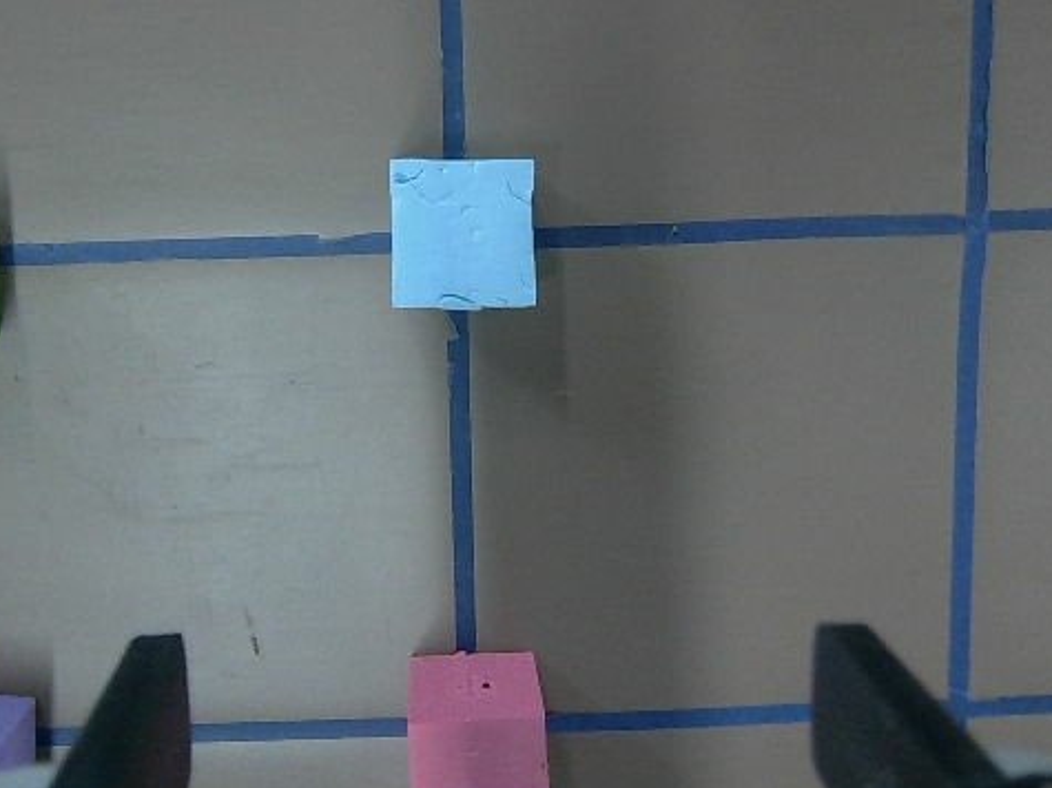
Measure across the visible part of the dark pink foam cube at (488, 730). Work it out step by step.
Actual size ≈ 5.9 cm
Edges: (408, 730), (545, 730)
Apparent size = 545 - 408 = 137 px
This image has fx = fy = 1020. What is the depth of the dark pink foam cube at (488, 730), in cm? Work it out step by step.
Depth = focal length × actual size / apparent size = 1020 × 5.9 / 137 = 43.9 cm
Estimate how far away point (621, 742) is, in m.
0.502
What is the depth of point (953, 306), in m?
0.479
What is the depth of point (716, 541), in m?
0.491
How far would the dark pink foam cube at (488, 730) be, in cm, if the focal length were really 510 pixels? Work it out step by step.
Depth = focal length × actual size / apparent size = 510 × 5.9 / 137 = 22.0 cm
